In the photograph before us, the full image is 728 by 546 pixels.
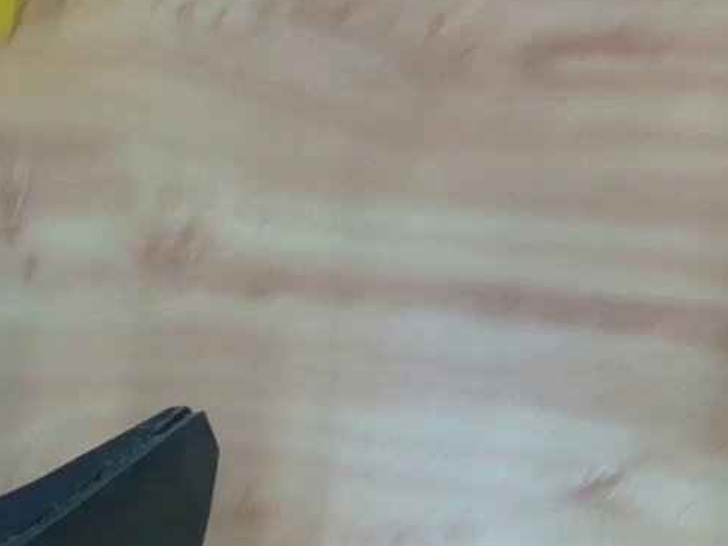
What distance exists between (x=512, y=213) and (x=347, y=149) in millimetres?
73

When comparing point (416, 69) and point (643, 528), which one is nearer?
point (643, 528)

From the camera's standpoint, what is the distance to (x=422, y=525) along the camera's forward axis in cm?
35.5

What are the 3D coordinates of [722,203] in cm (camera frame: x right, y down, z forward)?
(12.7, -2.5, 32.8)

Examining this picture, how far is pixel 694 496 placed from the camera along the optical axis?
0.32 m

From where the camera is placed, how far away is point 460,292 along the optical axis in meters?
0.36

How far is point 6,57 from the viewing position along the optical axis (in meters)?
0.46

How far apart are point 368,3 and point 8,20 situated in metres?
0.17

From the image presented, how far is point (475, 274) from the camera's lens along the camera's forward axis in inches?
14.18

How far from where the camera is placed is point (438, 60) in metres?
0.38

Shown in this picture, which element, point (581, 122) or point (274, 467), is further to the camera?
point (274, 467)

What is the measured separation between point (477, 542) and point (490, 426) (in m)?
0.04

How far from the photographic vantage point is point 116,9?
1.434 feet

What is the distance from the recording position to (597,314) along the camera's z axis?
340mm

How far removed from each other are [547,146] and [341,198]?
0.08m

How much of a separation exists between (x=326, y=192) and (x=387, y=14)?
7.5 centimetres

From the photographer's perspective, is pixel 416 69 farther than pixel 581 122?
Yes

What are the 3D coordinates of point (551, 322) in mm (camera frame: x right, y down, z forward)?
(70, 18, 347)

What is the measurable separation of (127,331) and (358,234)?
0.359ft

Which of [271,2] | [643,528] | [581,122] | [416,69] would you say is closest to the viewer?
[643,528]

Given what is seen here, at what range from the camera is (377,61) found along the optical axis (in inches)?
15.22

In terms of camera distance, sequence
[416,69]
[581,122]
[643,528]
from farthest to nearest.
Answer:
[416,69] > [581,122] > [643,528]

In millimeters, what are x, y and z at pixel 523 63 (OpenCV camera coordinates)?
(61, -79, 363)
